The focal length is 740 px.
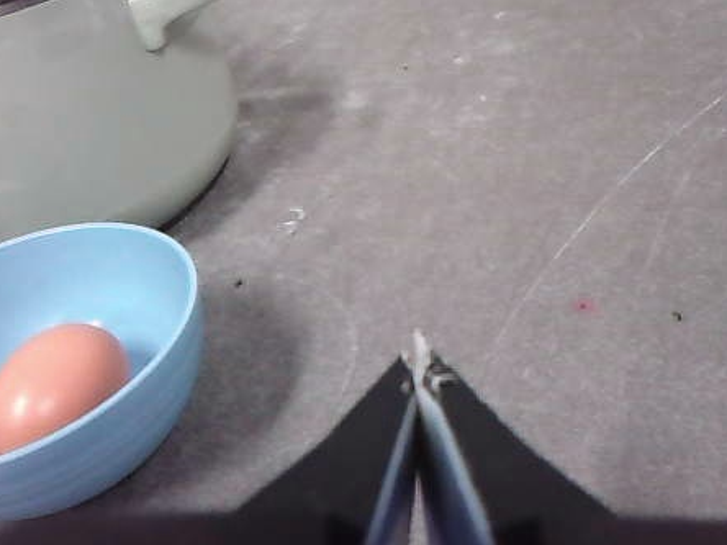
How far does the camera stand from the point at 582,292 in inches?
12.13

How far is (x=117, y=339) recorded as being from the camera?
0.291 metres

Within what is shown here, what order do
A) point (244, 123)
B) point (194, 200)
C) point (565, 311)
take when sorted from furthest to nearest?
1. point (244, 123)
2. point (194, 200)
3. point (565, 311)

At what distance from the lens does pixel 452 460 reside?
0.305 ft

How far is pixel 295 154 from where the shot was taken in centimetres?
44.1

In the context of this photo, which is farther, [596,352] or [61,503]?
[596,352]

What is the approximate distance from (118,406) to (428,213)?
19.1 centimetres

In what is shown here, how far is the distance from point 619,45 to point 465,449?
0.459m

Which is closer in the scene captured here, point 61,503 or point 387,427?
point 387,427

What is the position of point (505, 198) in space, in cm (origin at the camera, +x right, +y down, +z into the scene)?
(7.2, -3.7, 37.0)

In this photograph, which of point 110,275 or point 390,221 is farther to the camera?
point 390,221

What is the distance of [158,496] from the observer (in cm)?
26.8

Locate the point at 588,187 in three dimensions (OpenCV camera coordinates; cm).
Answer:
(11.4, -4.3, 36.5)

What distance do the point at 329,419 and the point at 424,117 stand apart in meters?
0.235

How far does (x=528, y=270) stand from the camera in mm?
324

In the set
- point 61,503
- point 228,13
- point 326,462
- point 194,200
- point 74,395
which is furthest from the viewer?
point 228,13

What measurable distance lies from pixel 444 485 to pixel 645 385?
0.624 feet

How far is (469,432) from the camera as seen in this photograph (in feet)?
0.325

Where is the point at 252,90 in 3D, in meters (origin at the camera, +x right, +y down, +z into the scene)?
(-0.078, -0.128, 0.522)

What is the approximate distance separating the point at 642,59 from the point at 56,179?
35.6 centimetres

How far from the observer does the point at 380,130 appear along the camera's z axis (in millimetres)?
449

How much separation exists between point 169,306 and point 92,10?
0.421 feet

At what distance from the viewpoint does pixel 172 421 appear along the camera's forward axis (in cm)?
25.9
